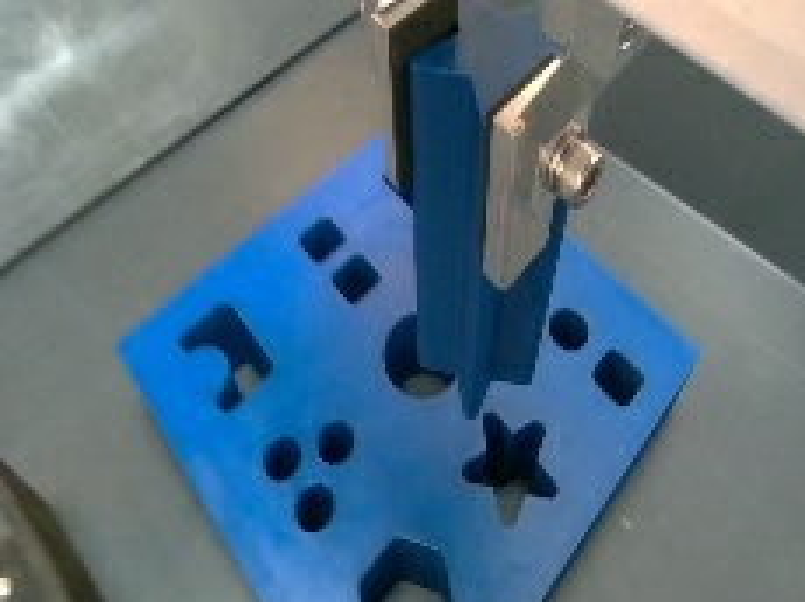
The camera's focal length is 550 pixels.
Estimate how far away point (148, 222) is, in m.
0.41
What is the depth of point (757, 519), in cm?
30.8
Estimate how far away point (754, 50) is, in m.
0.06
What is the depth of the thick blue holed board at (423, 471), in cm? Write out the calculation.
Physical size ≈ 23.8 cm
Opposite edges: (164, 304), (564, 563)
Size in pixels = √((564 - 164)² + (563 - 304)²) = 477 px
Distance = focal length · physical size / size in pixels = 550 · 23.8 / 477 = 27.4 cm
